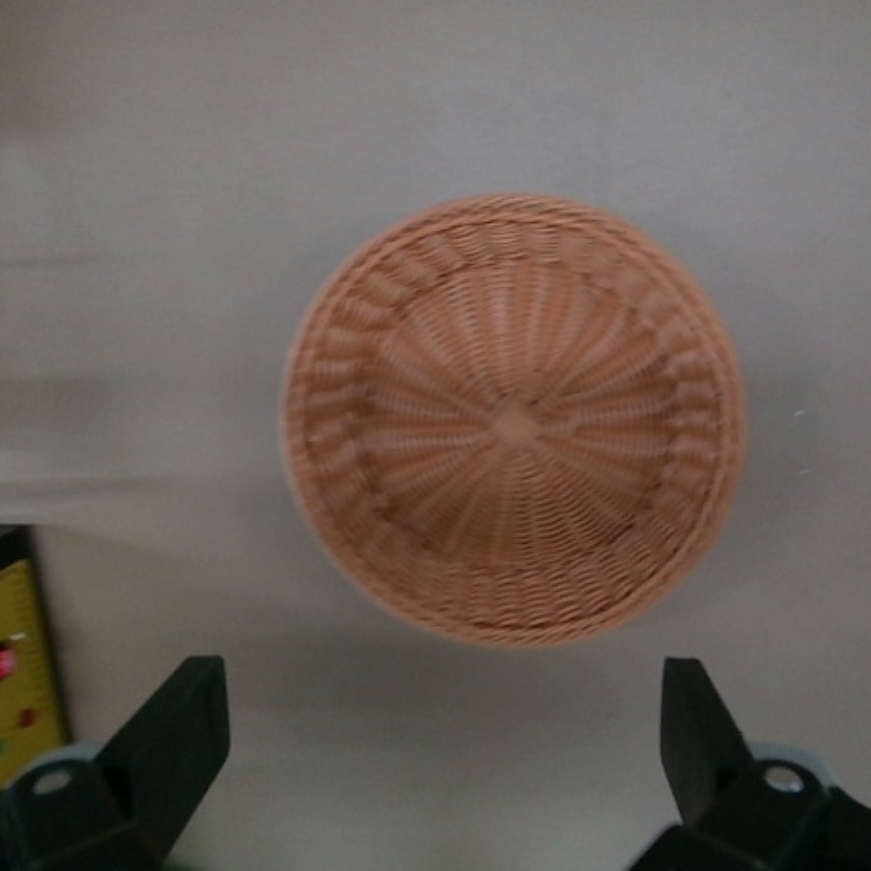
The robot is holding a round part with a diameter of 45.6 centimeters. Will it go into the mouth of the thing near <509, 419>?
No.

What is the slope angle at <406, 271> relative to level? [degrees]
54

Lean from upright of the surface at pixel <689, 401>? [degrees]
35

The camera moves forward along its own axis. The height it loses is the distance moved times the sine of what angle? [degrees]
74

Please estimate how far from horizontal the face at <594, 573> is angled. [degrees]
58

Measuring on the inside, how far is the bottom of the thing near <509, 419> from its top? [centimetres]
4.7

